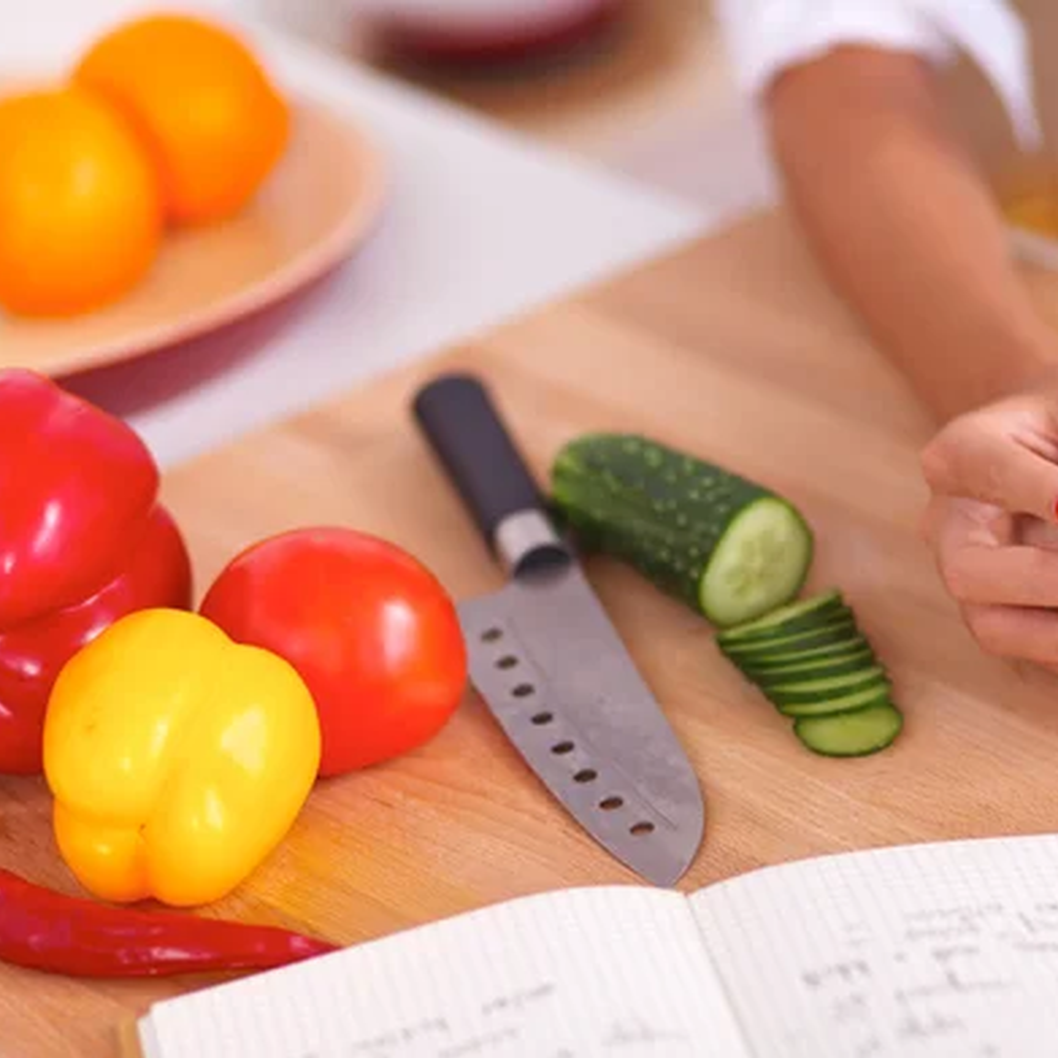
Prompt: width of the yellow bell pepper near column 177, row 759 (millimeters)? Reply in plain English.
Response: The physical width of the yellow bell pepper near column 177, row 759 comes out to 90 millimeters.

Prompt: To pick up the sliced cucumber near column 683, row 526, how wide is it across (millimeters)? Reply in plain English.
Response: The sliced cucumber near column 683, row 526 is approximately 50 millimeters in width.

